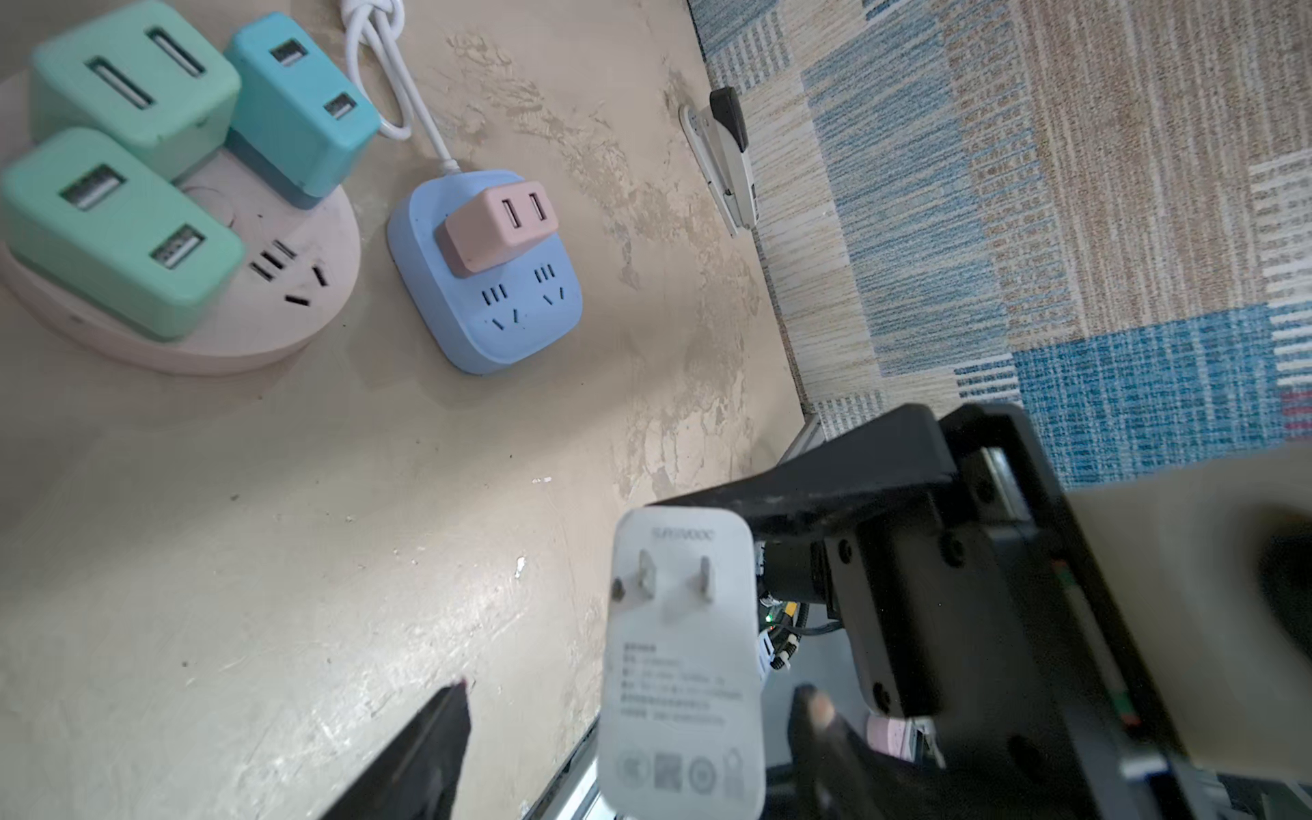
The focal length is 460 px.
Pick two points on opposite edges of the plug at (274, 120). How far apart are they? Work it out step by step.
Physical size: about 4.9 cm
Opposite edges: (238, 157), (332, 63)
Size in pixels = sqrt((332 - 238)^2 + (157 - 63)^2) = 133 px
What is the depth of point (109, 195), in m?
0.113
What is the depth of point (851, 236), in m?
0.622
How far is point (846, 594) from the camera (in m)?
0.152
